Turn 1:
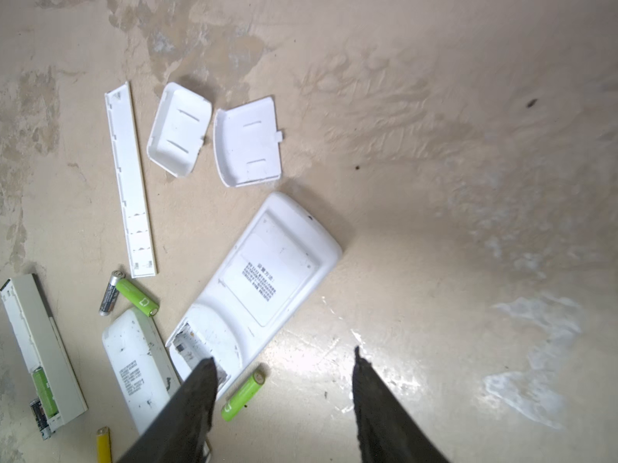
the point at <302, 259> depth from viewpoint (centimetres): 14.8
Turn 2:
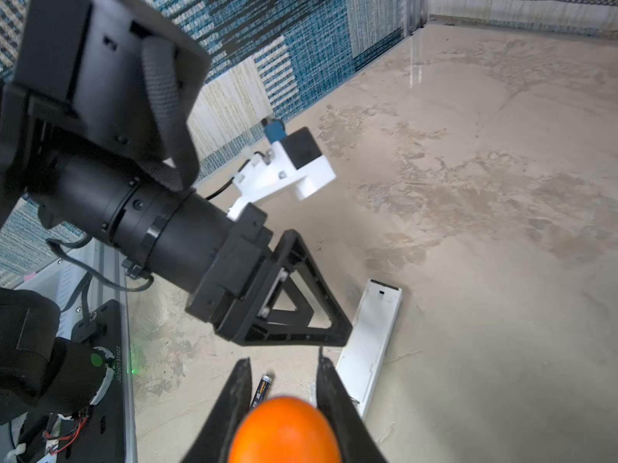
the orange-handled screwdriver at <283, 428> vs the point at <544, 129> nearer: orange-handled screwdriver at <283, 428>
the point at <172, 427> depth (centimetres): 24.1
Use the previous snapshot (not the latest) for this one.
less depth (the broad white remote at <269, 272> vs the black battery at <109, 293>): broad white remote
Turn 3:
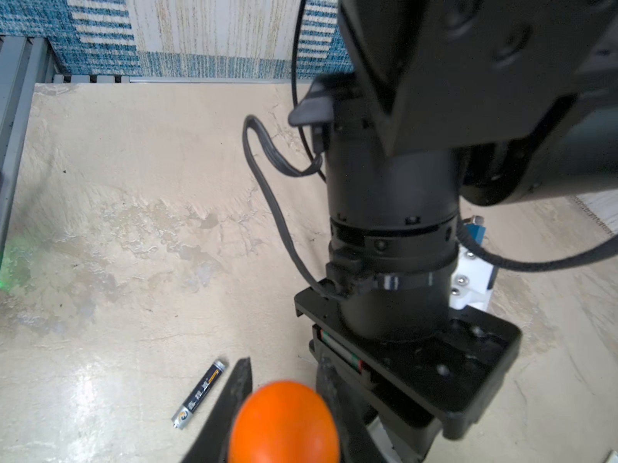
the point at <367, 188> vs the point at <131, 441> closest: point at <367, 188>
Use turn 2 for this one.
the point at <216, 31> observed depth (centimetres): 41.7
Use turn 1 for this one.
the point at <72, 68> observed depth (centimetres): 22.2
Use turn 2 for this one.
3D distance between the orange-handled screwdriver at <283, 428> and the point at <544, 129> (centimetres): 40.1
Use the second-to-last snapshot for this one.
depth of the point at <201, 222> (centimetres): 14.5
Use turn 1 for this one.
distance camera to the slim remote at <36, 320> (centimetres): 24.4
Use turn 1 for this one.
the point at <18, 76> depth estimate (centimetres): 24.9
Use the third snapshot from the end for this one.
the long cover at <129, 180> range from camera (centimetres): 20.6
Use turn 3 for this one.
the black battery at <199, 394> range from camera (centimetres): 17.0
